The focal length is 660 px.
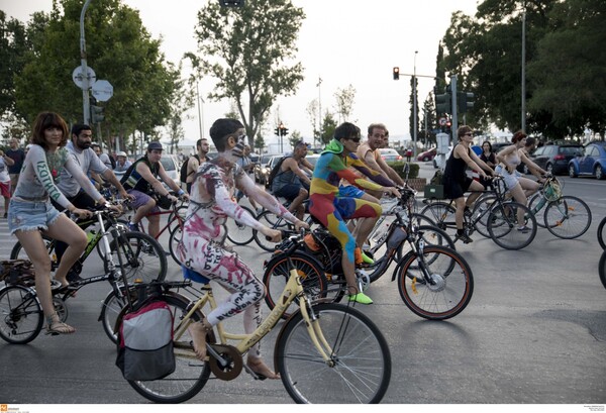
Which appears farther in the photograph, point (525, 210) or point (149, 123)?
point (149, 123)

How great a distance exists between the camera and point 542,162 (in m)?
31.7

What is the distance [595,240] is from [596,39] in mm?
26732

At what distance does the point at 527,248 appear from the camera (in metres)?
9.80

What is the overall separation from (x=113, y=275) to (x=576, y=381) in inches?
135

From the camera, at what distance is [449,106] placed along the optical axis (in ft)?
61.0

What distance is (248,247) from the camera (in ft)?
35.4

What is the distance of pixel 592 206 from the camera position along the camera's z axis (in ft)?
51.1

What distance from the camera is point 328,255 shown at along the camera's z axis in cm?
614

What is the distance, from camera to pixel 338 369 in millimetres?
3621

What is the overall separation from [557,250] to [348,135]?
4.98 m

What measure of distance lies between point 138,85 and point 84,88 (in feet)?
63.0

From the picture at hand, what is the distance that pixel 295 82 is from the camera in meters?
53.4

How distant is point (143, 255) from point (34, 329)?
1.66 metres

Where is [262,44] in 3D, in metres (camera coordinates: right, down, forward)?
(-3.16, -12.49, 51.16)

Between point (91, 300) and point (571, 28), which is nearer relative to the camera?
point (91, 300)

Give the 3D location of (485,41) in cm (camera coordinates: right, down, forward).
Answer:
(1185, -1070, 4303)

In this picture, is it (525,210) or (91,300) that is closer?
(91,300)

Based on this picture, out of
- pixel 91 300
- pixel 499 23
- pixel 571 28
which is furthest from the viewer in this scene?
pixel 499 23

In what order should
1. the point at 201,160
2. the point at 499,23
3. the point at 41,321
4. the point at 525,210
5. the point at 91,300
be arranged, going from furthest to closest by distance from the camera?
1. the point at 499,23
2. the point at 201,160
3. the point at 525,210
4. the point at 91,300
5. the point at 41,321

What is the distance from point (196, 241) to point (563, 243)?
25.9 ft

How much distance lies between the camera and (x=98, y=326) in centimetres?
577

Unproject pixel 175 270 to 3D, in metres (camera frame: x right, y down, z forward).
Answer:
(-1.65, 0.82, 8.54)
